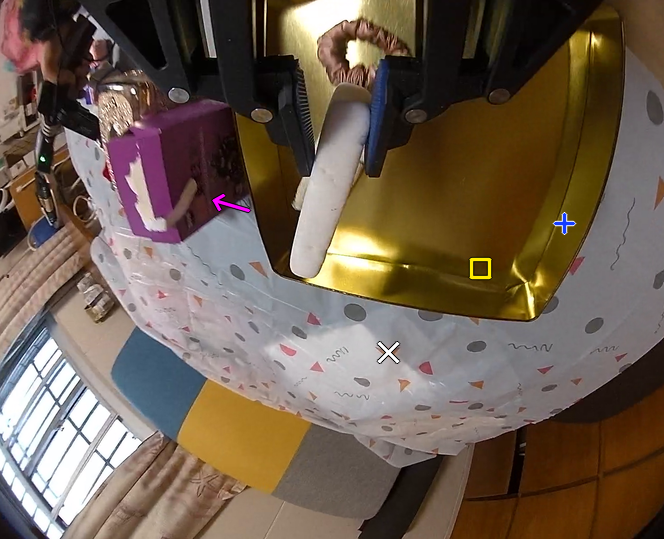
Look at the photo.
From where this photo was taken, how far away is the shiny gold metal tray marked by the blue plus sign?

17.2 centimetres

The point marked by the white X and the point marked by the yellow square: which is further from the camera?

the point marked by the white X

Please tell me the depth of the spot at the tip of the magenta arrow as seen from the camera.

23.0 centimetres

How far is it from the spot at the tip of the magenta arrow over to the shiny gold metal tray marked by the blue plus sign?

31.3 centimetres

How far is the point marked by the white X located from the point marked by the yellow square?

19.1 centimetres

